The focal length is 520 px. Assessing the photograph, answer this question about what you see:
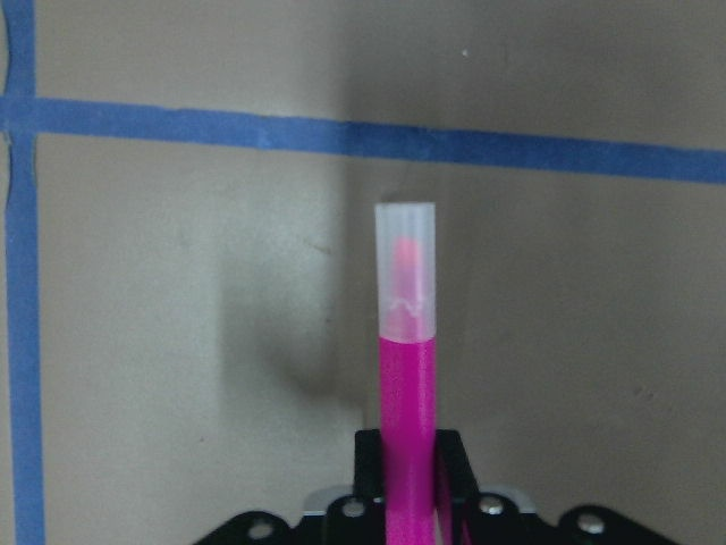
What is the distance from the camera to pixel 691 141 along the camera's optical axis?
0.163 m

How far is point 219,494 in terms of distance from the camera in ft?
0.587

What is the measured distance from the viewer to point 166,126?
6.27 inches

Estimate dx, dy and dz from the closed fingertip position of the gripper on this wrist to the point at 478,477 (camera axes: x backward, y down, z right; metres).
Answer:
(-0.019, 0.012, 0.026)

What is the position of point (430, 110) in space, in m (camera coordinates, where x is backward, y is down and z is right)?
(-0.159, -0.049, 0.019)

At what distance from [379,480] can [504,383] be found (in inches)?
2.51

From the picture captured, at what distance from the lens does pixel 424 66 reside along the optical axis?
15.7 centimetres

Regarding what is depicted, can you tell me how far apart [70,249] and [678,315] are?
0.197 m

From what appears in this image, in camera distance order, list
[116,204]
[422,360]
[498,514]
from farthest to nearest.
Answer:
1. [116,204]
2. [422,360]
3. [498,514]

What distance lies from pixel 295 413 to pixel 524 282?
0.087 m

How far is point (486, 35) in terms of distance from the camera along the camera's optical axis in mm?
156

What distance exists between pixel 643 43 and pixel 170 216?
0.154 m

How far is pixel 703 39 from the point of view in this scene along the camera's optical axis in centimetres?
15.8

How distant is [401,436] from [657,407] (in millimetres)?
97

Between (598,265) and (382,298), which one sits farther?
(598,265)

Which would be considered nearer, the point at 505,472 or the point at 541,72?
the point at 541,72

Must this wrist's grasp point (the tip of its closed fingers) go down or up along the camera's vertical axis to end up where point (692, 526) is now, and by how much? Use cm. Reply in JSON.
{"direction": "down", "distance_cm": 3.2}

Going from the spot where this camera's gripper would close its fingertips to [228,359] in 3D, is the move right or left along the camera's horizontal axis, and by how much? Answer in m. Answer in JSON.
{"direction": "left", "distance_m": 0.057}

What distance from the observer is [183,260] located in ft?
0.543

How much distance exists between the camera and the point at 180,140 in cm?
16.0

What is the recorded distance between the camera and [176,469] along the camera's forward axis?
177 mm

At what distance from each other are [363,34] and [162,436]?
0.143m

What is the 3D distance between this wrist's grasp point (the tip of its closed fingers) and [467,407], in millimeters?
29

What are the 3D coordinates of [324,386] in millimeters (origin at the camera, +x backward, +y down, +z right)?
(-174, 38, -14)

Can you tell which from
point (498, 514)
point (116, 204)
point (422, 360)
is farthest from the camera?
point (116, 204)

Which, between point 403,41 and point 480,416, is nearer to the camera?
point 403,41

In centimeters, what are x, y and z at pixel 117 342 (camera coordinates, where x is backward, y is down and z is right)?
(-17.0, 2.3, -8.1)
